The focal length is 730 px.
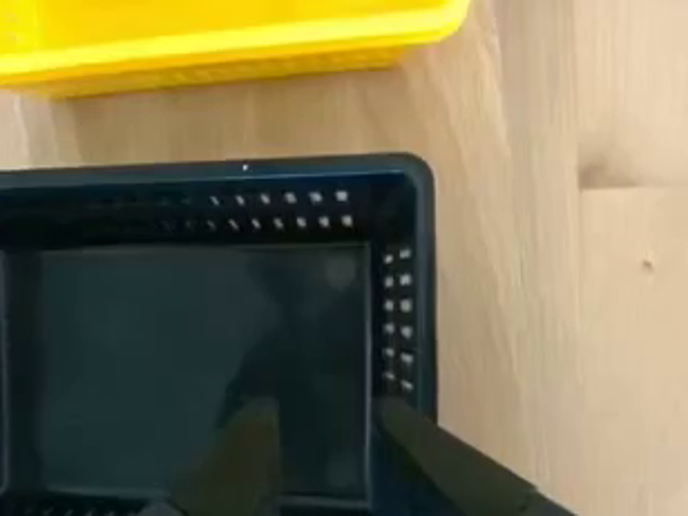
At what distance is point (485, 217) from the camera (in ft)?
0.891

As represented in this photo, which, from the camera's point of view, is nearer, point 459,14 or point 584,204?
point 459,14

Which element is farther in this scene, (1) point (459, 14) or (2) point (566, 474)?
(2) point (566, 474)

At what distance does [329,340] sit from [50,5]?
166mm

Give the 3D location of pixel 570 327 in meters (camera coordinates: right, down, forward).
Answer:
(0.080, 0.025, 0.270)

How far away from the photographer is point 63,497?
0.894ft

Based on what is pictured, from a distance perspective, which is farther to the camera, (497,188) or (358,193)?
(497,188)

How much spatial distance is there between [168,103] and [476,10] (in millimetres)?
119

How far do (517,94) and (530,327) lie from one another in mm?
84

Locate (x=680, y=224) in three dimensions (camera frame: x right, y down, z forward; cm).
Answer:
(11.7, -1.1, 26.9)

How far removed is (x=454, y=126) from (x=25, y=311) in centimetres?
18.1

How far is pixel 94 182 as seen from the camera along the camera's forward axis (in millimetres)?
216

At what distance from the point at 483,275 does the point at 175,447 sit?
13.3 centimetres

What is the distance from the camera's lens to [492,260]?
272mm

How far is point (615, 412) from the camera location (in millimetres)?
267

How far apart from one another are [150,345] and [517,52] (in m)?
0.174

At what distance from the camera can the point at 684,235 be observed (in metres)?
0.269

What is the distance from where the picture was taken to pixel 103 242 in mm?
273

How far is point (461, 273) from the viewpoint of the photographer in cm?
27.1

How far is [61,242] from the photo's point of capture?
0.272 meters

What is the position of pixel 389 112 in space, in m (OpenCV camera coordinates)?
(0.016, -0.052, 0.273)

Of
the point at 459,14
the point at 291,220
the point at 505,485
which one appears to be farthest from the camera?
the point at 291,220

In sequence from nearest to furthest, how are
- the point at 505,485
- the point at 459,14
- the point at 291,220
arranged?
the point at 505,485 < the point at 459,14 < the point at 291,220
